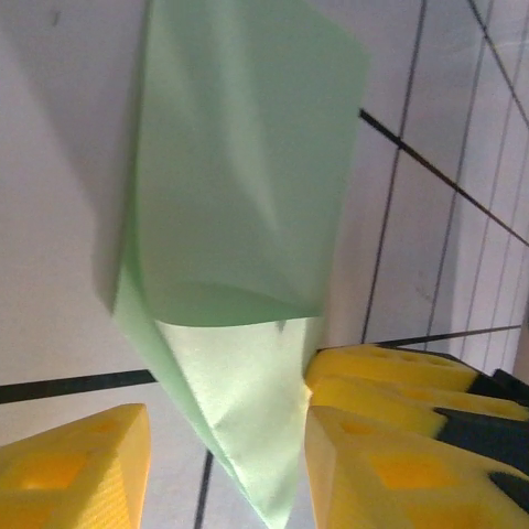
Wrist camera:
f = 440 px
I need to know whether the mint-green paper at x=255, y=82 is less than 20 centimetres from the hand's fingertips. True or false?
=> true
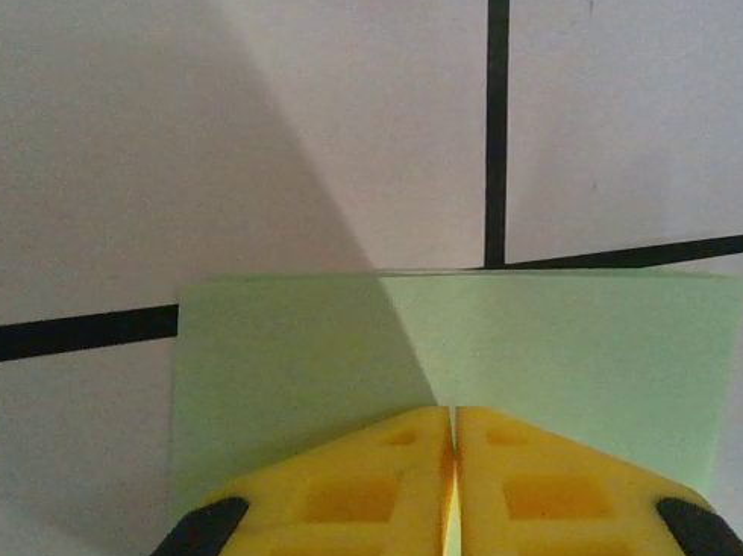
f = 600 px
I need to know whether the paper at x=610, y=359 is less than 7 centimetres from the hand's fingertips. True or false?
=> true
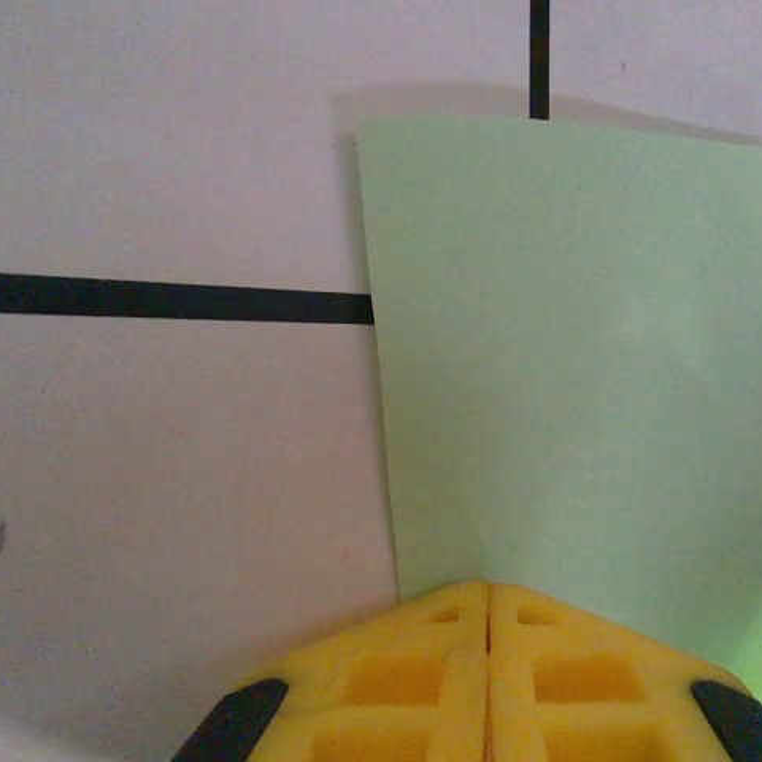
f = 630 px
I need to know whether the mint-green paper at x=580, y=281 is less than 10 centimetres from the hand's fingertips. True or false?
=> true
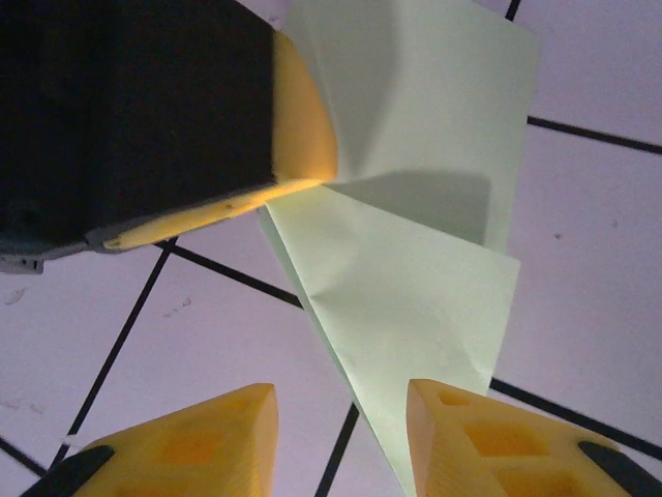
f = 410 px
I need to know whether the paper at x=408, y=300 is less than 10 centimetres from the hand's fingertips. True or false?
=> true
